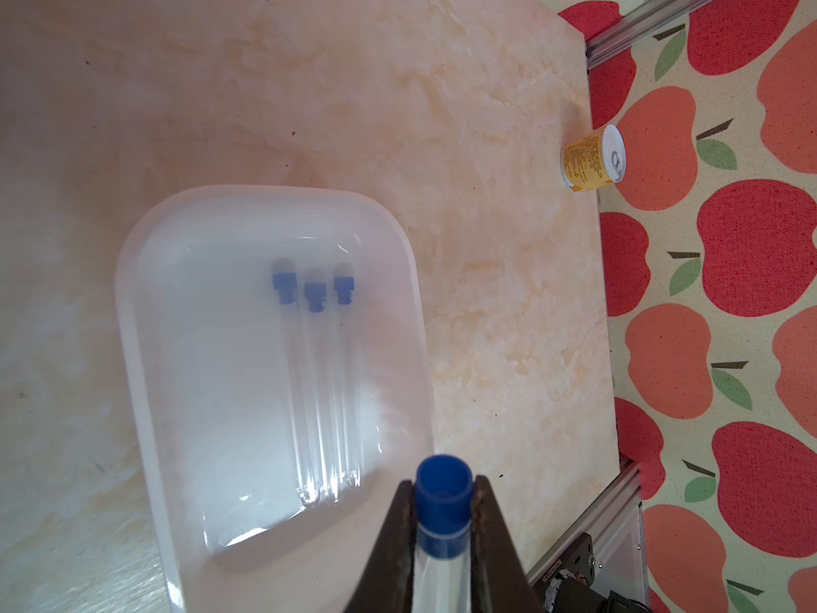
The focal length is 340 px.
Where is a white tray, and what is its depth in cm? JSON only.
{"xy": [130, 317], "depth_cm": 15.0}
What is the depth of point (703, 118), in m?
0.538
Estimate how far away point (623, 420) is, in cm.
67.6
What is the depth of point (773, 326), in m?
0.498
